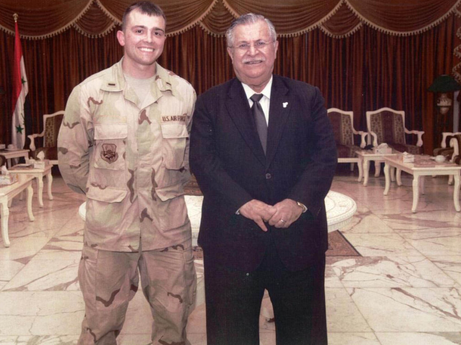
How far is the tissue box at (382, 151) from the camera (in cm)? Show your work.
Edges: (374, 150), (392, 151)
Real size ≈ 24.2 cm
Size in pixels = √((392 - 374)² + (151 - 150)²) = 18 px
Focal length ≈ 500 px
Depth = focal length · real size / size in pixels = 500 · 24.2 / 18 = 672.2 cm
